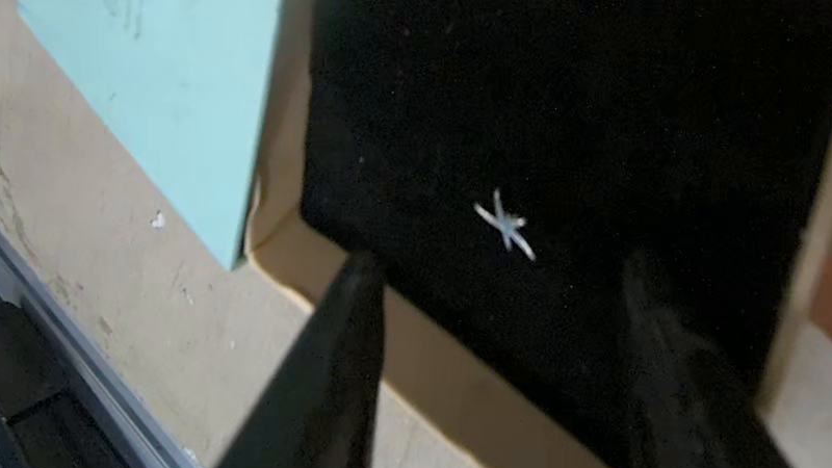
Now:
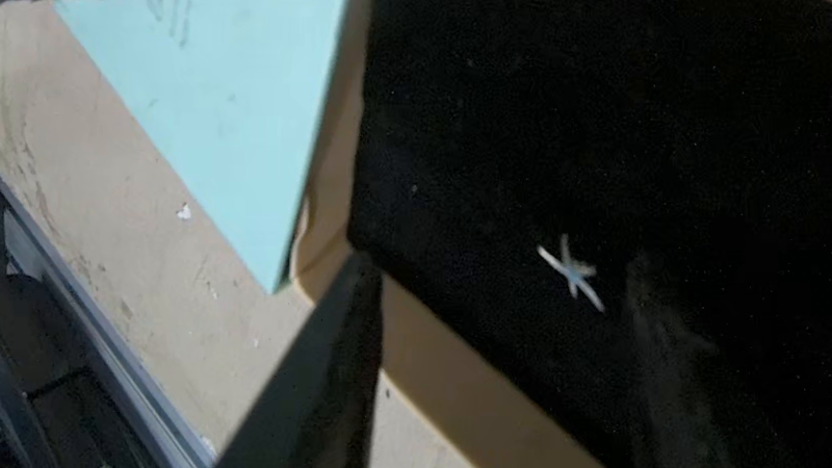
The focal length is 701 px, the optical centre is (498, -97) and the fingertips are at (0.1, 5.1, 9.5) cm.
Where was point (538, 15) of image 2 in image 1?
out of view
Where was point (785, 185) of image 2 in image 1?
[688, 118]
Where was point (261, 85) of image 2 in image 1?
[219, 71]
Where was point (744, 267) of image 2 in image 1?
[658, 200]
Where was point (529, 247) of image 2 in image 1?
[466, 206]
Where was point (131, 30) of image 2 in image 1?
[89, 28]
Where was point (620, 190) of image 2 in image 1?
[545, 141]
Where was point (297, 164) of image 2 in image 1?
[248, 142]
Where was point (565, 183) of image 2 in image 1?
[496, 140]
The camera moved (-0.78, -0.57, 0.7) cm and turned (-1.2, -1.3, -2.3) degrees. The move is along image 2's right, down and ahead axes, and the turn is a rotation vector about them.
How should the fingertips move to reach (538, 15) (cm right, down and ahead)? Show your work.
Same point in image 1: out of view, so can't triangulate
Estimated depth ≈ 9.5 cm
Right of the camera = (x − centre x) × depth ÷ focal length = (538 − 498) × 9.5 ÷ 701 = 0.5 cm
Down from the camera = (y − centre y) × depth ÷ focal length = (15 − (-97)) × 9.5 ÷ 701 = 1.5 cm
Offset = (right, down, depth) − fingertips = (0.5, 1.5, 9.5) − (0.1, 5.1, 9.5) = (0.4, -3.6, 0.0) cm
Would closing now pinch that exact spot? no
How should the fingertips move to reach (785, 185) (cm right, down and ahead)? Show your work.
Same point in image 1: (688, 118)
Lens distortion: small
Without the rotation = (688, 118) rotated by (1.2, 1.3, 2.3) degrees = (695, 111)
Disparity in x = 695 − 785 = -90 px
Pixels from centre = 695 − 498 = 197 px
Depth = (focal length × move right − pixels from centre × move ahead) ÷ disparity = (701 × (-0.78) − 197 × 0.7) ÷ (-90) = (-546.78 − 137.9) ÷ (-90) = -684.68 ÷ (-90) = 7.6 cm
Right of the camera ≈ 3.1 cm
Down from the camera ≈ 2.9 cm
Offset = (right, down, depth) − fingertips = (3.1, 2.9, 7.6) − (0.1, 5.1, 9.5) = (3.0, -2.2, -1.9) cm
Would closing now pinch that exact spot? no
